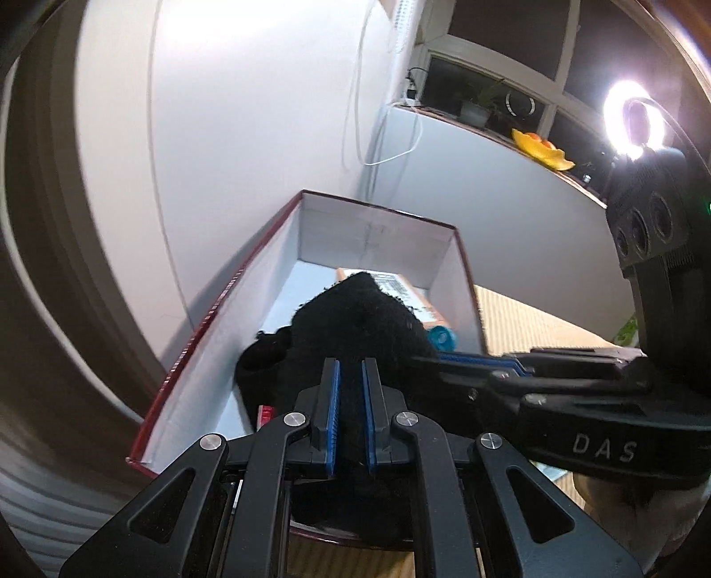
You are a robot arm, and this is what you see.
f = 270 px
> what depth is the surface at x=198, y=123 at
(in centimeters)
The surface at x=198, y=123 sits about 10.3 cm away.
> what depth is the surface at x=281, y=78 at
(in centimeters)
The surface at x=281, y=78 sits about 15.0 cm away.
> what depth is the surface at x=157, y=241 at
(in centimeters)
The surface at x=157, y=241 sits about 10.6 cm away.
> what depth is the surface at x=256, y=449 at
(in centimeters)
The surface at x=256, y=449 sits about 6.2 cm away.
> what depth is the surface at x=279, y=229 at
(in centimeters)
The surface at x=279, y=229 sits about 23.8 cm away.
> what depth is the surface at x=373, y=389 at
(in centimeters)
The surface at x=373, y=389 sits about 9.6 cm away.
